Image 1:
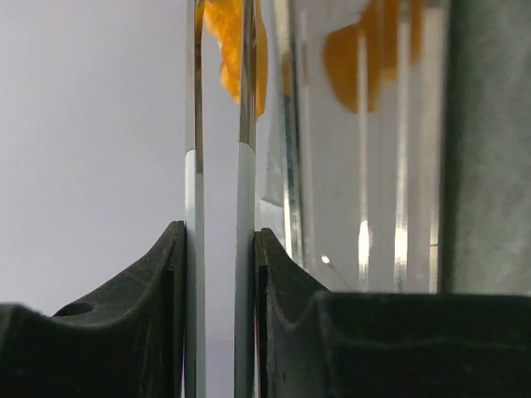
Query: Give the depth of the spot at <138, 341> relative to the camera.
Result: ~0.067 m
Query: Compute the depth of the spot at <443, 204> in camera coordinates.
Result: ~0.168 m
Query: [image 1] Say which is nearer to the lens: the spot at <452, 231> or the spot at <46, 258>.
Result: the spot at <452, 231>
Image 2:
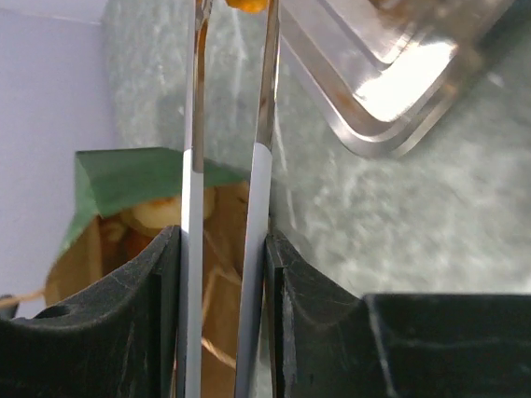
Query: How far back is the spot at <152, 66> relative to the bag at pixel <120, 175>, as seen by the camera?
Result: ~0.153 m
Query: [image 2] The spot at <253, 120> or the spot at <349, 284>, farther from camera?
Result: the spot at <253, 120>
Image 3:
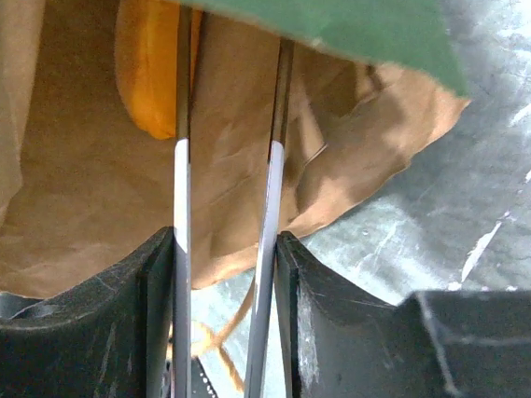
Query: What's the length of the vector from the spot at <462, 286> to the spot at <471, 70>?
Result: ~0.077 m
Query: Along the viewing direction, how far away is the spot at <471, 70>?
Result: ~0.145 m
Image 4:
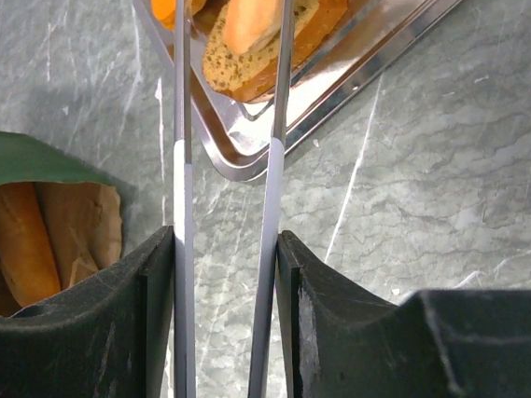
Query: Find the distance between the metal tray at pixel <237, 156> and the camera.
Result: ~0.316 m
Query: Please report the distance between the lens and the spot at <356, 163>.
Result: ~0.262 m
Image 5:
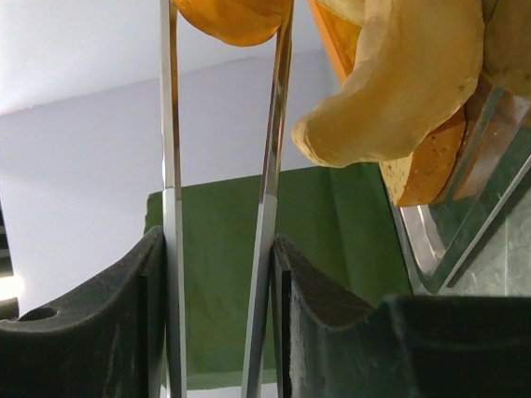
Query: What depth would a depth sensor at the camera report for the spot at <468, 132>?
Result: ~0.208 m
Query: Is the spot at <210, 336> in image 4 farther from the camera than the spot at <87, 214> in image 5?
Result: no
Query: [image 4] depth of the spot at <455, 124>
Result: ~0.228 m
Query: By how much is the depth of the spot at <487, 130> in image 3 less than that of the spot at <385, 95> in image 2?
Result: 0.083 m
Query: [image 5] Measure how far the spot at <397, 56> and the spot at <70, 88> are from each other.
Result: ~0.954 m
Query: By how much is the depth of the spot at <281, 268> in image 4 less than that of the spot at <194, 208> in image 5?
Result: 0.301 m
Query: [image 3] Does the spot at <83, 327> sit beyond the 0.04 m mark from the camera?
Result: yes
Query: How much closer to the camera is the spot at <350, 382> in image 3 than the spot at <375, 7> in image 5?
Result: 0.119 m
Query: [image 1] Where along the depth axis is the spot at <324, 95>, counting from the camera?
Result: ~0.294 m
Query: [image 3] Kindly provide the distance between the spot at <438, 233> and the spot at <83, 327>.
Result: ~0.134 m
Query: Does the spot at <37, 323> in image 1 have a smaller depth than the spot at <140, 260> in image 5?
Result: yes
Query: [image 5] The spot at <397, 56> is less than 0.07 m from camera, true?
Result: no
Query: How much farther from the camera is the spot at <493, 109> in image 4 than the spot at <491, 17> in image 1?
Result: 0.084 m
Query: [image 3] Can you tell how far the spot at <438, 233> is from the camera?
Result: ~0.157 m
